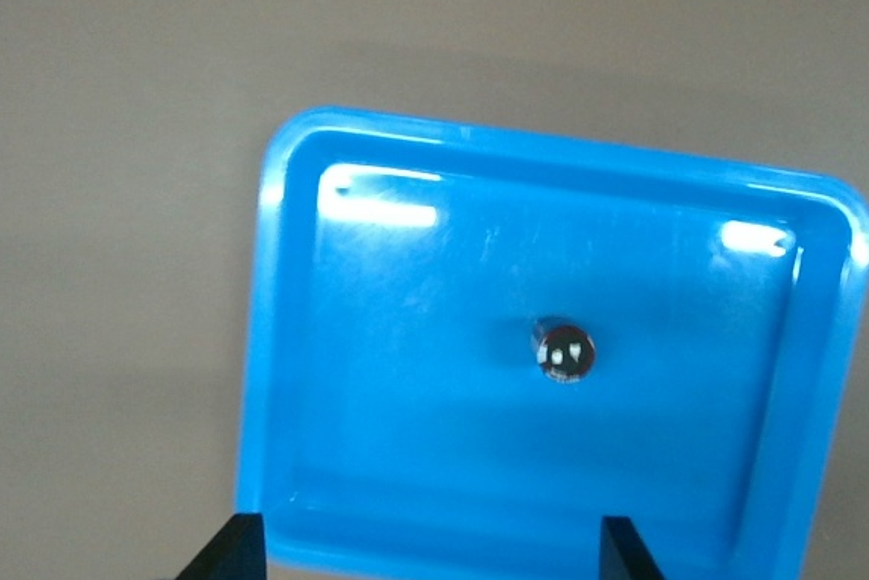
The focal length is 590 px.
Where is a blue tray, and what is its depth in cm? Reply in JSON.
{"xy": [414, 451], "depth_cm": 36.7}
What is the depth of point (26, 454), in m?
0.373
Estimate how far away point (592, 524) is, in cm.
37.1
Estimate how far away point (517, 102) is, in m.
0.338
